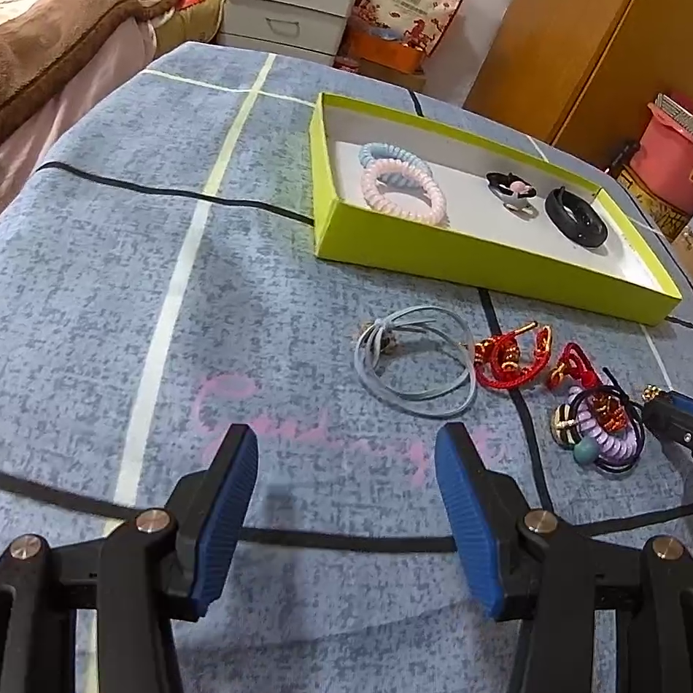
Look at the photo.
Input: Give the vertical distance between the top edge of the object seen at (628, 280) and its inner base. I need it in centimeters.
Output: 3.0
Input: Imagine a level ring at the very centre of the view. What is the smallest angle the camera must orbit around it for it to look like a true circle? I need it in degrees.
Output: 42
